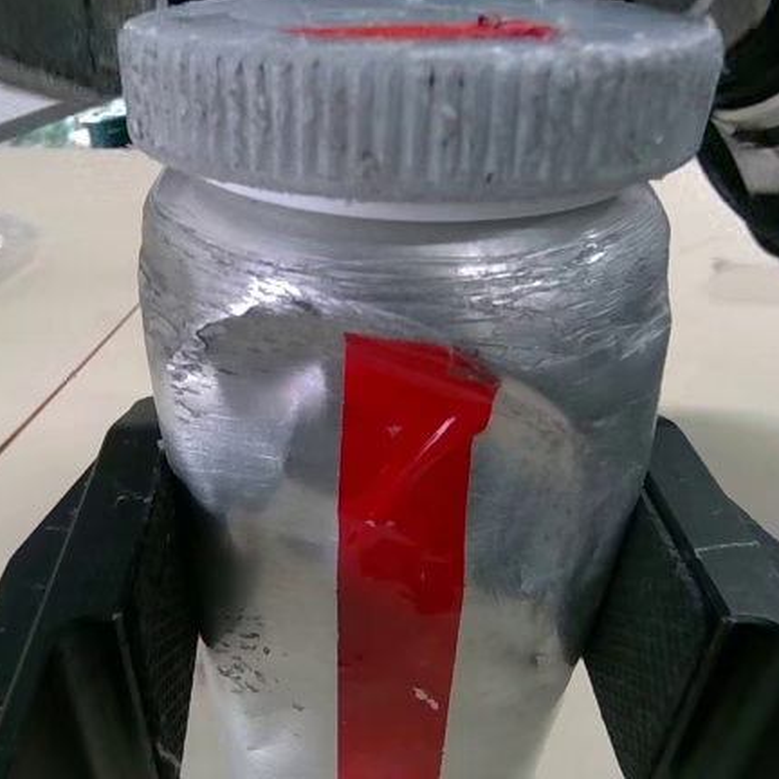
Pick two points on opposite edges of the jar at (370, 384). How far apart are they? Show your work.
True size ≈ 4.6 cm
Edges: (152, 384), (659, 384)
Apparent size = 659 − 152 = 507 px
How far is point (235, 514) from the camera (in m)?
0.066
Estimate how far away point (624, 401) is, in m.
0.060
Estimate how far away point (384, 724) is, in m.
0.073
